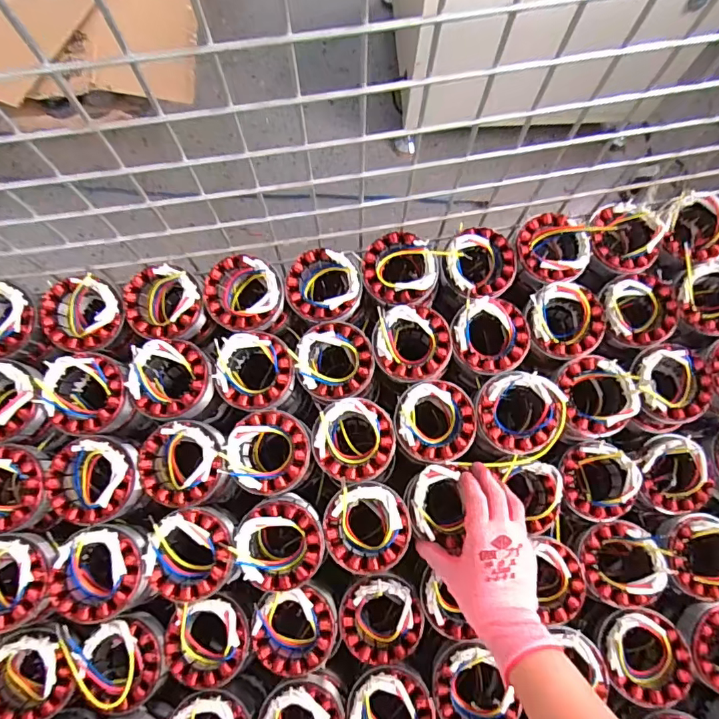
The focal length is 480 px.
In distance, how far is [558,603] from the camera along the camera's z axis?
1.689 feet

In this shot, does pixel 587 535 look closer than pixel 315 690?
No

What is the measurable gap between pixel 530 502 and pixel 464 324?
0.236 meters

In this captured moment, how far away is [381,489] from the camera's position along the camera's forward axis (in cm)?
48.3

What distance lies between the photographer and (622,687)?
0.486 metres

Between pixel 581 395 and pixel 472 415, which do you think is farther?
pixel 581 395

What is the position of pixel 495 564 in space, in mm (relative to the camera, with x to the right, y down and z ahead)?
(119, 179, 422)

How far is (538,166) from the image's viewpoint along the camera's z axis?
1.100 meters

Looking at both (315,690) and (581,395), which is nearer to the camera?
(315,690)

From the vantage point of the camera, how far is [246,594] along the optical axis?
56.1 cm

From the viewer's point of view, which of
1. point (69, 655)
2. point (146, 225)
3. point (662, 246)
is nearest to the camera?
point (69, 655)

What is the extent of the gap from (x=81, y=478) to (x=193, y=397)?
0.143 meters

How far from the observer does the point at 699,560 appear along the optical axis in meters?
0.571

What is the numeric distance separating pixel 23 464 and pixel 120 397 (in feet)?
0.356

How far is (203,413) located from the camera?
0.554 metres

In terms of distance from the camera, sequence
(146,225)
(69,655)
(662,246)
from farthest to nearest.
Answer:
(146,225) → (662,246) → (69,655)

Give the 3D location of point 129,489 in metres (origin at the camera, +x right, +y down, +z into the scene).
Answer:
(-0.231, 0.131, 0.486)

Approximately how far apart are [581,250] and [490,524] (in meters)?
0.332

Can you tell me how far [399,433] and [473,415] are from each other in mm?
83

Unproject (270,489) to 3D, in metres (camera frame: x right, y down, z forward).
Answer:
(-0.092, 0.134, 0.497)

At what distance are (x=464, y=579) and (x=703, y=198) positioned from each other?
524 mm

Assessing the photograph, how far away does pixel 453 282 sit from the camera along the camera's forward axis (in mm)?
554

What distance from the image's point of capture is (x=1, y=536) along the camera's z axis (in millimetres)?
465
